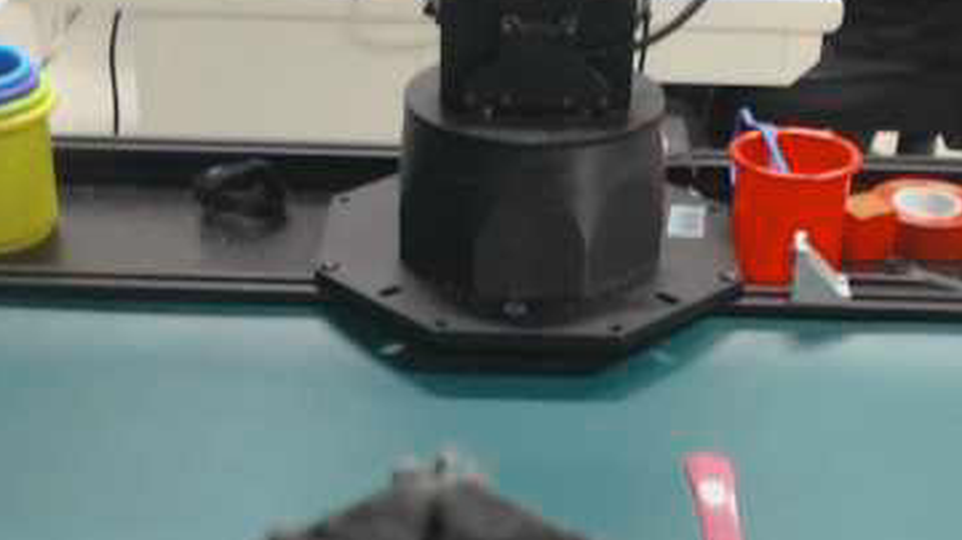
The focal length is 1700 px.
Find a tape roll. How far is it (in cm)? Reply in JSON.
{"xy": [931, 220], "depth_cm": 85.6}
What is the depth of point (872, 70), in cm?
194.6
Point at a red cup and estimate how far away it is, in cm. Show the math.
Location: (792, 201)
Edges: (733, 204), (845, 214)
Apparent size = √((845 - 733)² + (214 - 204)²) = 112 px
Physical size ≈ 5.4 cm
Depth = focal length · physical size / apparent size = 1700 · 5.4 / 112 = 82.0 cm
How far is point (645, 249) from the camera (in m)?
0.771
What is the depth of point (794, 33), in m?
1.316
